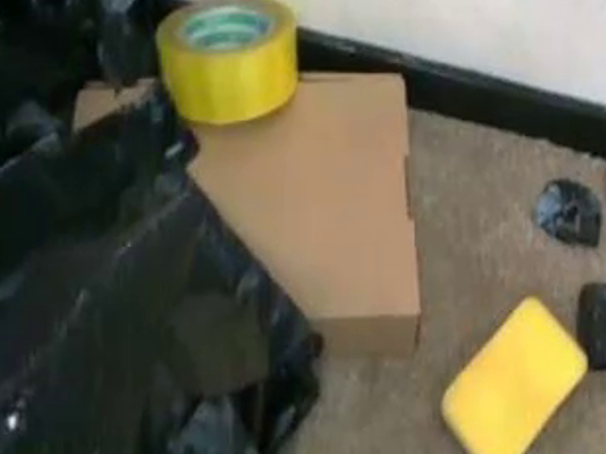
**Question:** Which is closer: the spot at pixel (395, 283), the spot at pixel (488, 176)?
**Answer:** spot at pixel (395, 283)

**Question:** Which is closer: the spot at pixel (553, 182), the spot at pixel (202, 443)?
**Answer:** spot at pixel (202, 443)

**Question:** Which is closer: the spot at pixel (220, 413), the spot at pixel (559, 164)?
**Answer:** spot at pixel (220, 413)

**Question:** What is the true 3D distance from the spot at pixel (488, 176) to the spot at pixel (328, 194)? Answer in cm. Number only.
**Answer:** 16.9

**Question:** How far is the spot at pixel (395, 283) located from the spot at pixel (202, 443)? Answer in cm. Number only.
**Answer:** 17.8

